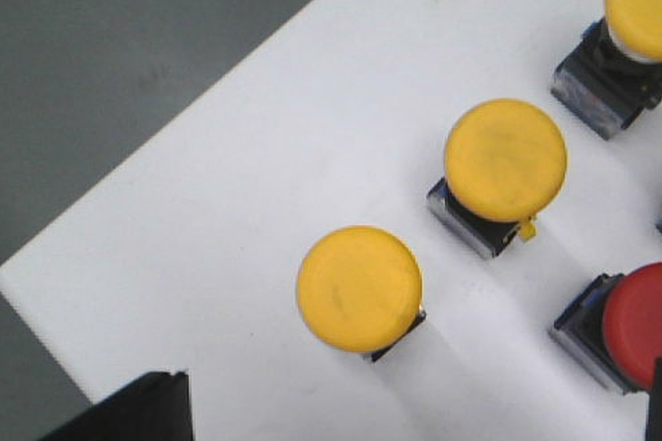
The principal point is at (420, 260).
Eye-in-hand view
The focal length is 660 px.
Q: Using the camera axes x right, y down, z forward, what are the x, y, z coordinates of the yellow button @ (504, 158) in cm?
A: (2.6, -3.1, 20.1)
